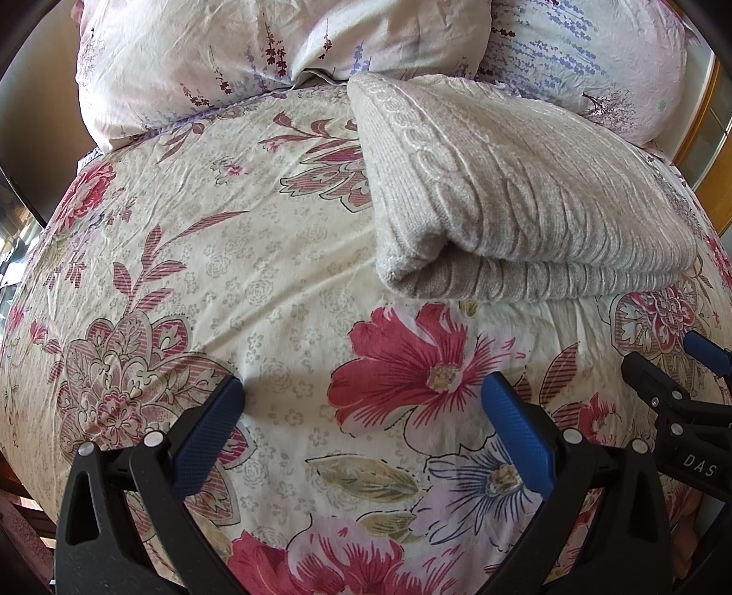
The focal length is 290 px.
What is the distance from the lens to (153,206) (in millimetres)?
171

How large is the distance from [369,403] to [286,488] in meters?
0.048

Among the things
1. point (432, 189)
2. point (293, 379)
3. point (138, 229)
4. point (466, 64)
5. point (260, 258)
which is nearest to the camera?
point (432, 189)

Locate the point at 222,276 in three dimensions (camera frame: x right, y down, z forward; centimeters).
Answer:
(-7.2, -1.1, 12.9)

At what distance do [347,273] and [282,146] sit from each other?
0.126 metres

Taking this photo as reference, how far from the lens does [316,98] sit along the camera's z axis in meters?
0.231

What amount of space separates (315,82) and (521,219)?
0.289m

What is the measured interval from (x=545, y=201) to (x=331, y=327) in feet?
0.323

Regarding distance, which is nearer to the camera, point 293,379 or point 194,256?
point 293,379

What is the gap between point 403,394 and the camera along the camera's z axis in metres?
0.105

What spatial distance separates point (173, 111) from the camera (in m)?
0.213

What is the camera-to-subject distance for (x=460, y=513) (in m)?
0.082

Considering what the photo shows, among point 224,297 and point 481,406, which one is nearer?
point 481,406

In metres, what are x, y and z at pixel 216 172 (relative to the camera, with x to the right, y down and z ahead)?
(-0.112, -0.094, 0.178)

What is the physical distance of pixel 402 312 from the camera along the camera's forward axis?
0.397 feet

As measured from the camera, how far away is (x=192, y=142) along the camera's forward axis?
210mm

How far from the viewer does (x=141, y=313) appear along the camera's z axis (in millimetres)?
126

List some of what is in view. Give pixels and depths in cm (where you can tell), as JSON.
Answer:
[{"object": "beige cable-knit sweater", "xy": [513, 196]}, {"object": "floral bedspread", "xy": [236, 256], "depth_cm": 13.5}]
